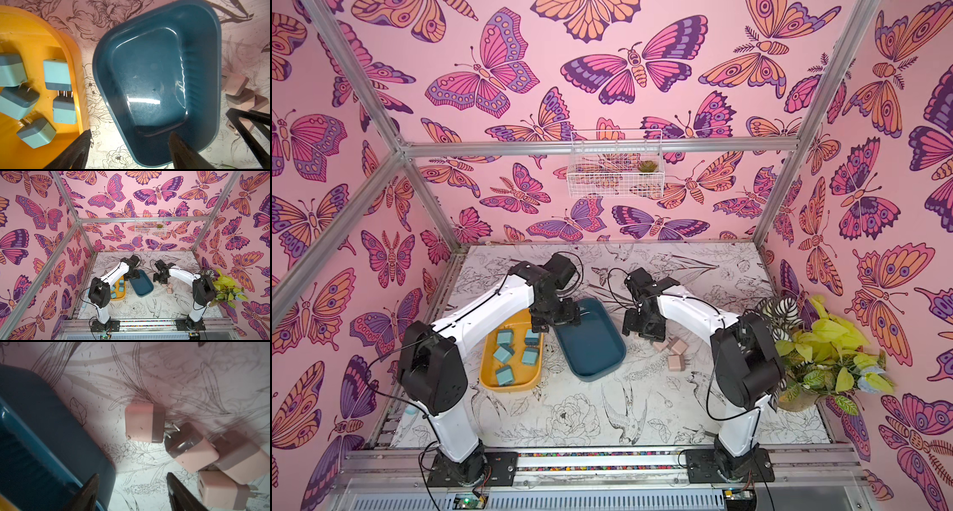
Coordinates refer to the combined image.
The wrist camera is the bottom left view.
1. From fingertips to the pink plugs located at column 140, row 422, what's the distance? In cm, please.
~5.5 centimetres.
